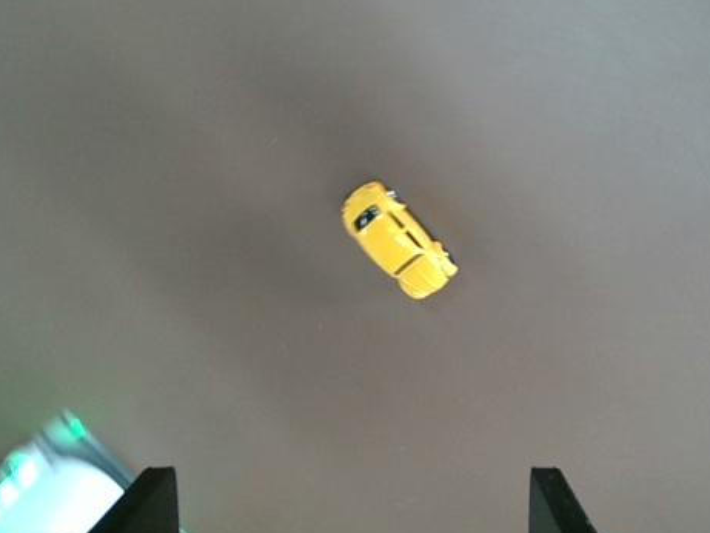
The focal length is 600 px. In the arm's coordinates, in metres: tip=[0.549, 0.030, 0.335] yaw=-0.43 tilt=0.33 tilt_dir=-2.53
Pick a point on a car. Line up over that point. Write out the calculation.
Car: pixel (379, 222)
Going straight down, the gripper lands at: (453, 174)
Gap right in the image ~ -0.054 m
Gap up in the image ~ -0.030 m
Image right, in the arm's axes = (cos(yaw), sin(yaw)) = (cos(-0.43), sin(-0.43)) = (0.909, -0.417)
Image up, in the arm's axes = (-sin(yaw), cos(yaw)) = (0.417, 0.909)
Move = gap right * image right + gap up * image up = -0.054 * (0.909, -0.417) + (-0.030) * (0.417, 0.909) = (-0.062, -0.005) m
Target = tip + move = (0.549, 0.030) + (-0.062, -0.005) = (0.487, 0.025) m
Length of the move = sqrt((-0.062)**2 + (-0.005)**2) = 0.062 m
Lined up before the move (within 0.02 m)? 0.062 >= 0.02, so no
